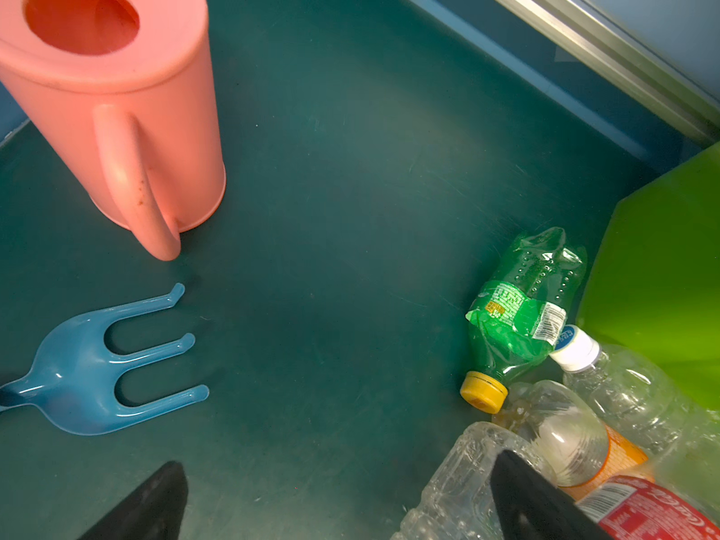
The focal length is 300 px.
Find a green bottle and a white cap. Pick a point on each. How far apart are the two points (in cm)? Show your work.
Green bottle: pixel (515, 316), depth ≈ 24.3 cm
White cap: pixel (578, 349), depth ≈ 23.8 cm
Offset across the image ≈ 5.3 cm
Depth offset = 24.3 − 23.8 = 0.5 cm
Straight-line distance = √(offset across the image² + depth offset²) = √(5.3² + 0.5²) = 5.3 cm
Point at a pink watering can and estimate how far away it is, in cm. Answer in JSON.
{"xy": [101, 66], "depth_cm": 11.7}
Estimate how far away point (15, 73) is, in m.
0.11
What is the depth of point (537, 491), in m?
0.07
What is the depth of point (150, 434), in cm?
18.8
